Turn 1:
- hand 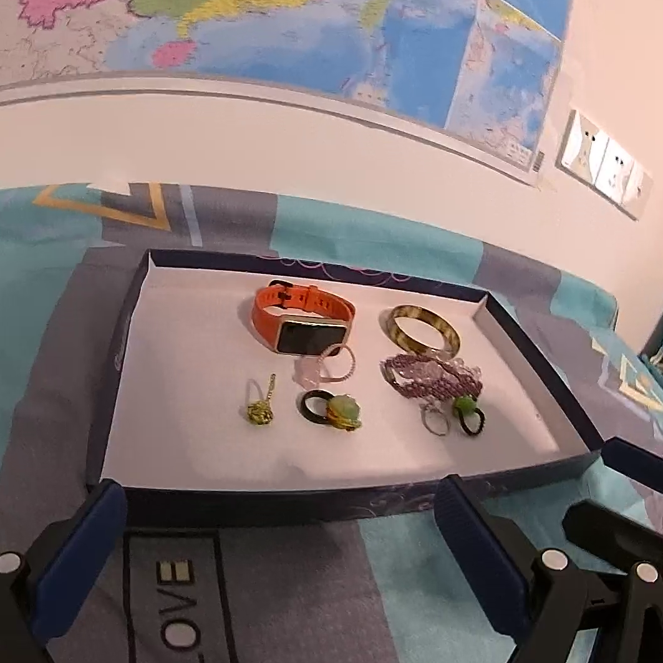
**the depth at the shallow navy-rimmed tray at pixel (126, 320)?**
Approx. 19.8 cm.

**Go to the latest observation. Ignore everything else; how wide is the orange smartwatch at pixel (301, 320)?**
Approx. 6.3 cm.

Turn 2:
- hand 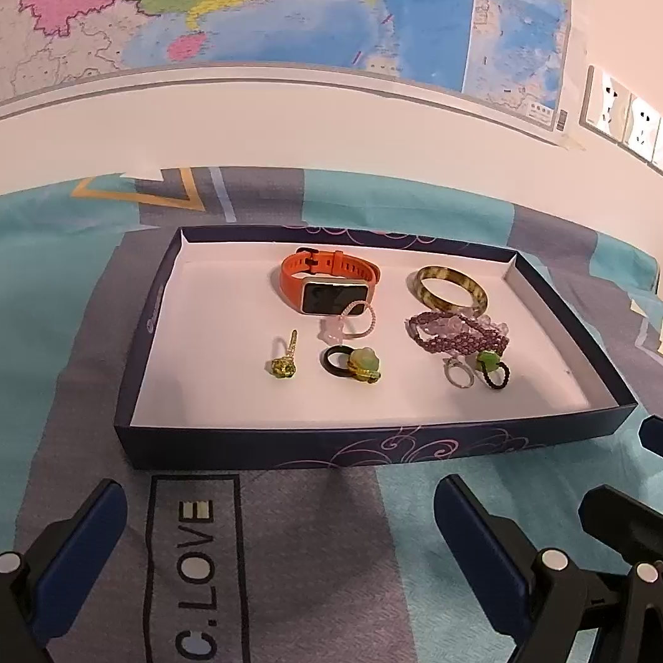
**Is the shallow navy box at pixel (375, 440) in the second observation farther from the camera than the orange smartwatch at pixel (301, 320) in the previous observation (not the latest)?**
No.

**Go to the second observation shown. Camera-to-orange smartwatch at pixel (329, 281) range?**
Approx. 23.2 cm.

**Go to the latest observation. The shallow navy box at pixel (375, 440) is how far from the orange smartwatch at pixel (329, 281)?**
Approx. 11.5 cm.

